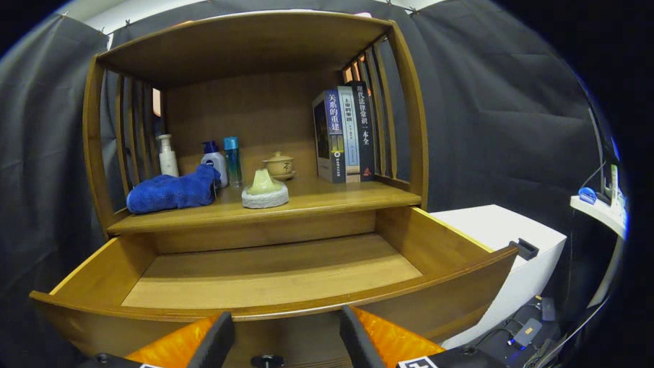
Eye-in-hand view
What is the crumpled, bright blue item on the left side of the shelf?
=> A blue cloth or towel
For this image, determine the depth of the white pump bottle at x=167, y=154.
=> 0.505 m
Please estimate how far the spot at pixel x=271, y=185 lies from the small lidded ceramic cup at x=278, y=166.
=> 0.225 m
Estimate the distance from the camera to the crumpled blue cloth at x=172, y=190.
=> 0.356 m
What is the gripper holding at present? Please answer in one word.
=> Nothing
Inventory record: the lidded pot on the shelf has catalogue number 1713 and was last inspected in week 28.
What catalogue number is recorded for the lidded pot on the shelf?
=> The recorded catalogue number of the lidded pot is 1713.
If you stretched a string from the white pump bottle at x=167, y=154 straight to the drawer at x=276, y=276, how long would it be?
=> 0.463 m
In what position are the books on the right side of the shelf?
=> The books are standing upright.
